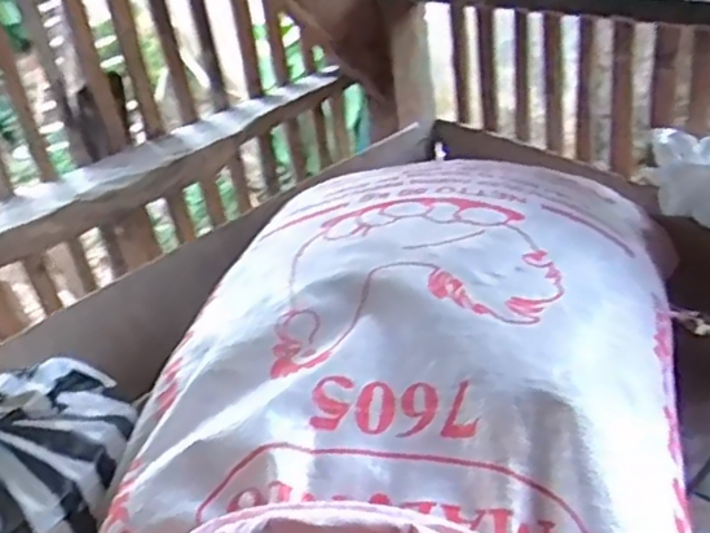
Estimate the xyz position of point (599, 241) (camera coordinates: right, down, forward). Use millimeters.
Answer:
(229, -24, 761)

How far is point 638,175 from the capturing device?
38.77 inches

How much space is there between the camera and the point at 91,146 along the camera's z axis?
1.032 m

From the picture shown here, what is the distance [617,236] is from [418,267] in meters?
0.224

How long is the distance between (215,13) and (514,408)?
0.714 metres

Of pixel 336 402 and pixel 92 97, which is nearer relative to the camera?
pixel 336 402

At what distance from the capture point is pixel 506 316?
2.141 feet

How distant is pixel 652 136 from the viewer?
3.119 feet

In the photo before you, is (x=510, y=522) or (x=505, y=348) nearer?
(x=510, y=522)

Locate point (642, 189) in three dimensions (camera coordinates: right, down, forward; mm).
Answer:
(345, -92, 971)

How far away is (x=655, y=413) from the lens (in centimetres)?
61.8

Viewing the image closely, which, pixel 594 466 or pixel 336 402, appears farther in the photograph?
pixel 336 402

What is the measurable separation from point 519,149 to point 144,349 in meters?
0.573

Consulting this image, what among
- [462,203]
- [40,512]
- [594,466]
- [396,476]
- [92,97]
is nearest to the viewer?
[594,466]

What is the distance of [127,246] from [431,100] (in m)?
0.493

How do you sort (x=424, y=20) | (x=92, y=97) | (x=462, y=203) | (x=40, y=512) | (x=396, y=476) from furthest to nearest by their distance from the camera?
(x=424, y=20) → (x=92, y=97) → (x=462, y=203) → (x=40, y=512) → (x=396, y=476)

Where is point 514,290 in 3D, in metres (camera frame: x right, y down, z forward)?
(0.131, 0.020, 0.673)

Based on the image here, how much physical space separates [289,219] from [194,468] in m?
0.349

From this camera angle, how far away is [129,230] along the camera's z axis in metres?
1.170

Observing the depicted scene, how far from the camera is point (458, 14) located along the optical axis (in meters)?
1.062

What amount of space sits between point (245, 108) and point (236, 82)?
1.51 inches

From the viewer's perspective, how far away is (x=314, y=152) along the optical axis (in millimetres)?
1248

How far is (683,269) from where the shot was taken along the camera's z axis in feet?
3.226
